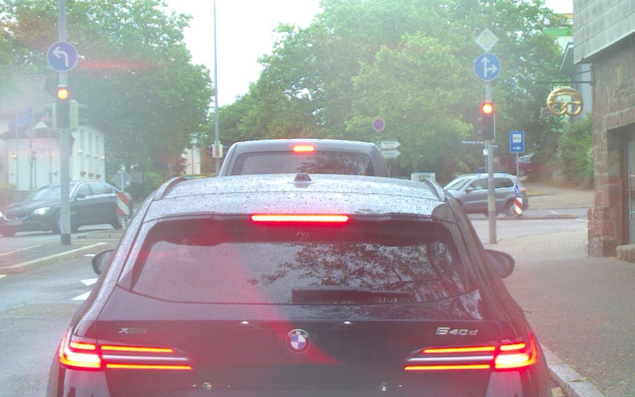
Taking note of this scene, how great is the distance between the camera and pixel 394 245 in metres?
5.33

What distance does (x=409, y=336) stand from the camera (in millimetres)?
5318

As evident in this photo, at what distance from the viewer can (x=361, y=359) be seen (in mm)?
5270

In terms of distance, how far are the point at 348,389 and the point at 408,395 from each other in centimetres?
20

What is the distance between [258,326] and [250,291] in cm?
13

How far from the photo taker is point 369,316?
5.29 metres

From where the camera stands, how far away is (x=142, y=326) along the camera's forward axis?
538cm

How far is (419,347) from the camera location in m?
5.35

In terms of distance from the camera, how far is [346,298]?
5.33 meters

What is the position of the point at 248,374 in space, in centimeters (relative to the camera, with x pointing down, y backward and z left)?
(57, -531, 23)

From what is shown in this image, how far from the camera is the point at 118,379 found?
5365mm

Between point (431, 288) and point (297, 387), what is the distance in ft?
1.80

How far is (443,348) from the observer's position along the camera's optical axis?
5295 mm

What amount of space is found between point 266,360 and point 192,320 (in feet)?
0.93

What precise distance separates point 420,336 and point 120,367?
995mm

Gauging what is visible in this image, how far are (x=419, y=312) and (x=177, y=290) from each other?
2.64ft

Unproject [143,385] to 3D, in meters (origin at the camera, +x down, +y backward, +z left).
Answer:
(0.62, -5.35, 0.57)

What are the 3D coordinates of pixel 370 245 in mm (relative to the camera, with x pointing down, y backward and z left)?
(154, -5319, -173)
